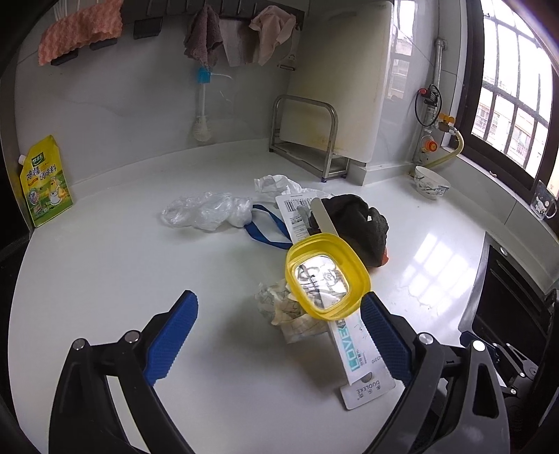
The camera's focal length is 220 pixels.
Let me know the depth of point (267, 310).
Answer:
~179 millimetres
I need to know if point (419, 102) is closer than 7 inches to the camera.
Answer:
No
